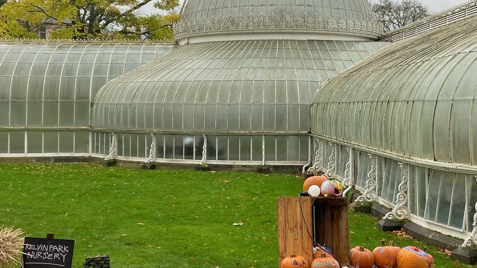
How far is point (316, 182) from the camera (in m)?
7.863
